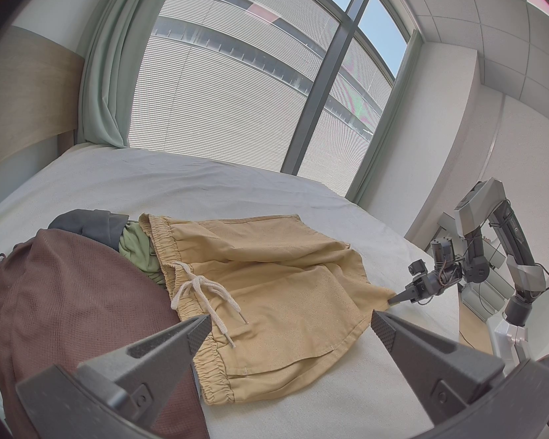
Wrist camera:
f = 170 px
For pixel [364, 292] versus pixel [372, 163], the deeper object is pixel [372, 163].
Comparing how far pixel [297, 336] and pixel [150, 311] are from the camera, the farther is pixel [297, 336].
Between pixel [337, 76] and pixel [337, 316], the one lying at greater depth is pixel [337, 76].
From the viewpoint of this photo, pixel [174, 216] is 38 centimeters away.
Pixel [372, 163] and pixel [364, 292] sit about 200 centimeters from each other.
